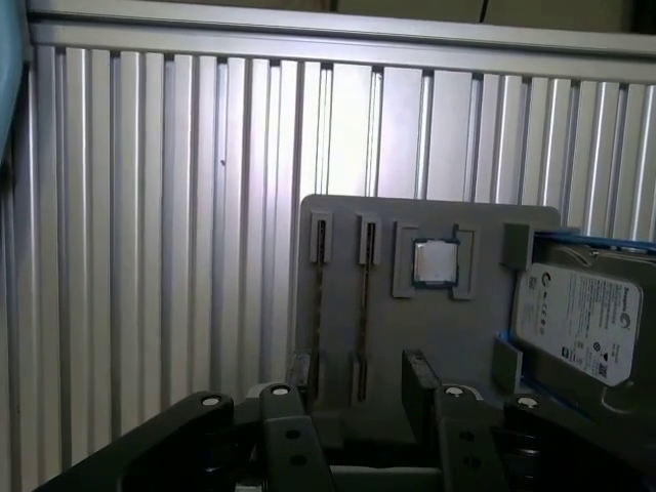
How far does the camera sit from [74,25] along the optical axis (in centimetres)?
29.6

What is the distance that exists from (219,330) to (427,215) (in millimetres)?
188

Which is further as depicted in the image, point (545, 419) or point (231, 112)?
point (231, 112)

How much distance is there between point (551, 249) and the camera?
0.273 m

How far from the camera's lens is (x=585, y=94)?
0.318m

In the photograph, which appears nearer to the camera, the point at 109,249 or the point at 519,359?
the point at 519,359

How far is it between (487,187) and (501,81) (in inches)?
3.25

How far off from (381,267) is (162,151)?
19.1 centimetres

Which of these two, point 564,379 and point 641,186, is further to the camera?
point 641,186

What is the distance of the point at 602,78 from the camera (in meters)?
0.317

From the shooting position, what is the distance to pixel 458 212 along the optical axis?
12.38 inches

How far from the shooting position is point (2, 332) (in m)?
0.318

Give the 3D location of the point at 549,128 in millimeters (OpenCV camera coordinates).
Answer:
(176, -97, 320)

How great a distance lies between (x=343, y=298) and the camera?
31.6 centimetres

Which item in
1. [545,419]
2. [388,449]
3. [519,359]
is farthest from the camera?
[388,449]

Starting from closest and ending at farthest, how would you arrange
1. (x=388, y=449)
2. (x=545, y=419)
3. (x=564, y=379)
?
1. (x=545, y=419)
2. (x=564, y=379)
3. (x=388, y=449)

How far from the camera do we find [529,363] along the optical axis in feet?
0.962

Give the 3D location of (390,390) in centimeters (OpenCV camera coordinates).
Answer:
(4.9, 11.2, 32.6)

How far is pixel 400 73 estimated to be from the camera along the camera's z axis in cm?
31.0

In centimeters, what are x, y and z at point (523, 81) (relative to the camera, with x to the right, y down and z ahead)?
(15.4, -13.4, 31.8)

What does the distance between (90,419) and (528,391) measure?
1.126 ft

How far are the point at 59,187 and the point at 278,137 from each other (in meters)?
0.172

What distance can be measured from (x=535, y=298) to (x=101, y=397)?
345 millimetres
